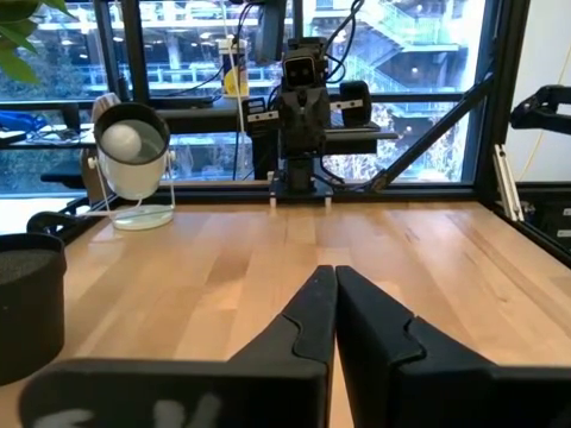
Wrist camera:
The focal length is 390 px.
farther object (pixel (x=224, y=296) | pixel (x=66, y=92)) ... pixel (x=66, y=92)
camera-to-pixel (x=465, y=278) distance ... 47.2cm
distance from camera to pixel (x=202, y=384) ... 3.5cm
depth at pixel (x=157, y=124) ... 62.7cm
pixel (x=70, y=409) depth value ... 3.7cm
